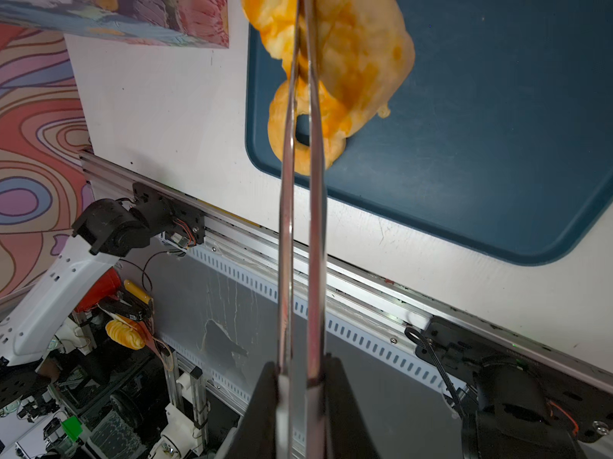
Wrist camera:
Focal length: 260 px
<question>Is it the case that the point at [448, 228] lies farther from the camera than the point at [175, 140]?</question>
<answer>no</answer>
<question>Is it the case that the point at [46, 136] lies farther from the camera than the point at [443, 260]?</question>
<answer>yes</answer>
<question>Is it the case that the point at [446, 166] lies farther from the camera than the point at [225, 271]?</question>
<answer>no</answer>
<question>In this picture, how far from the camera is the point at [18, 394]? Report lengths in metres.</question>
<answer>0.380 m</answer>
